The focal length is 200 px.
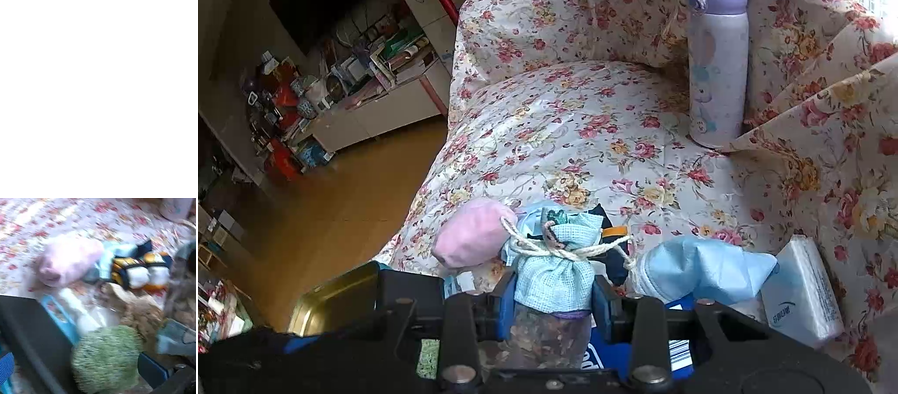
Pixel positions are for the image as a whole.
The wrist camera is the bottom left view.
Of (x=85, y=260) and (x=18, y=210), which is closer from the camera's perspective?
(x=85, y=260)

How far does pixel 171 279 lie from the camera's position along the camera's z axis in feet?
0.536

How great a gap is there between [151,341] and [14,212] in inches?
15.73

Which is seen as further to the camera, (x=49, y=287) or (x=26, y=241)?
(x=26, y=241)

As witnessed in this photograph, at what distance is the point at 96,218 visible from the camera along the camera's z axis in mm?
377

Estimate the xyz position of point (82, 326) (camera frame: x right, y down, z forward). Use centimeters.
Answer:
(-1.7, 3.4, 22.0)

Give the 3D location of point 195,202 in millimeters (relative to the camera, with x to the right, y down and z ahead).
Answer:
(208, -195, 354)

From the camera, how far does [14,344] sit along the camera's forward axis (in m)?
0.181

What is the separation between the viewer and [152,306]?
21.8cm

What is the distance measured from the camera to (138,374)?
0.508ft

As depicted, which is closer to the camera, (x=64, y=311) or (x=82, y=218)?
(x=64, y=311)

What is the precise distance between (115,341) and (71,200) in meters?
0.377

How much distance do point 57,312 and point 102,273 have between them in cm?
7.5

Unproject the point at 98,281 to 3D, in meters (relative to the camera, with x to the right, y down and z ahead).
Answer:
(0.001, -0.020, 0.272)

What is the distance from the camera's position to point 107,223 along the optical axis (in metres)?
0.366

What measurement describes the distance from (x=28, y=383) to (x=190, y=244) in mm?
217

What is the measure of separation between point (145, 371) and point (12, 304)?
0.155 m

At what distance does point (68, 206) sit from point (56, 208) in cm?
2.8

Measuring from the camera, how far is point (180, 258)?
6.37 inches

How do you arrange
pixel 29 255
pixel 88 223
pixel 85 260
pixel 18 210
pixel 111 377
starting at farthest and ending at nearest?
pixel 18 210, pixel 88 223, pixel 29 255, pixel 85 260, pixel 111 377

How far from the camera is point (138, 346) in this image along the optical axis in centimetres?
15.8

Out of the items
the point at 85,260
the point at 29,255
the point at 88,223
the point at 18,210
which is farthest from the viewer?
the point at 18,210

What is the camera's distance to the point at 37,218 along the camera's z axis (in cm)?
38.3
